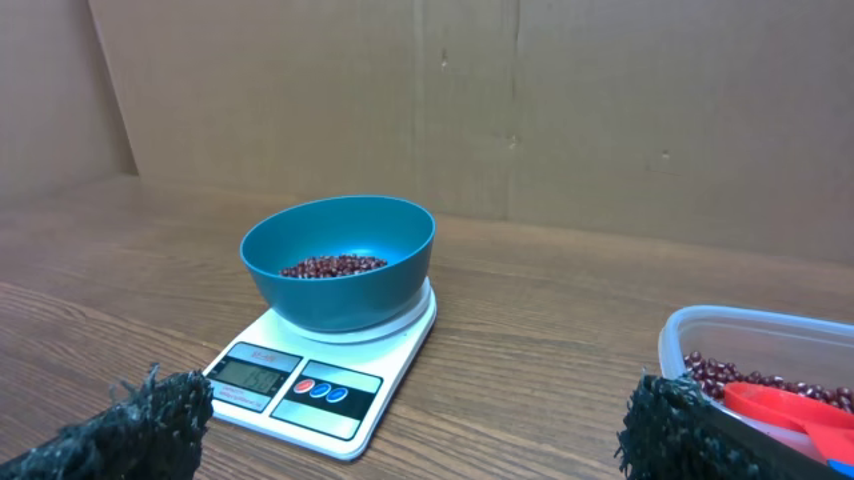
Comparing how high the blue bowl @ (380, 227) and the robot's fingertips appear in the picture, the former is higher.
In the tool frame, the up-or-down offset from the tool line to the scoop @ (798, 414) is 109 millimeters down.
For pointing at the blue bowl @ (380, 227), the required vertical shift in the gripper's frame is down.
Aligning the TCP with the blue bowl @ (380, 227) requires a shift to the left.
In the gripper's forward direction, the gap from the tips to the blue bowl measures 344 millimeters.
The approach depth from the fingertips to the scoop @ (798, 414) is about 98 millimeters.
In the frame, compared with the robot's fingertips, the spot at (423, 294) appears higher.
